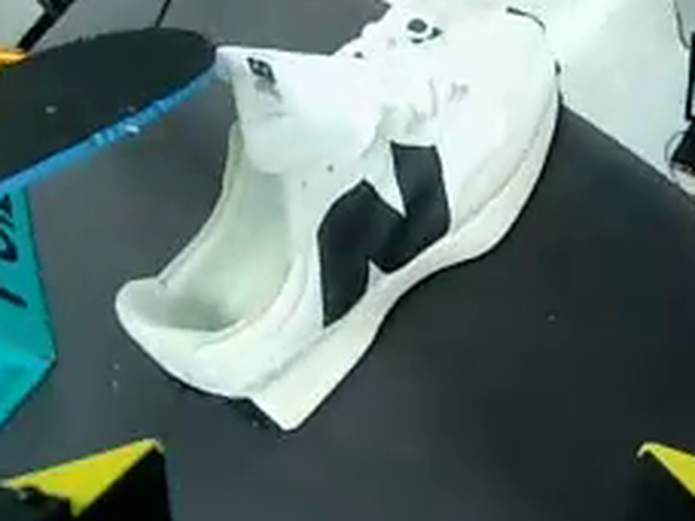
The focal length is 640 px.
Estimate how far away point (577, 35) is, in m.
1.400
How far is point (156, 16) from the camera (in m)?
0.702
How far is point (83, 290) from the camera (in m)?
0.514
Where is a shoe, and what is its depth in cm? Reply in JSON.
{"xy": [385, 156], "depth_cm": 32.2}
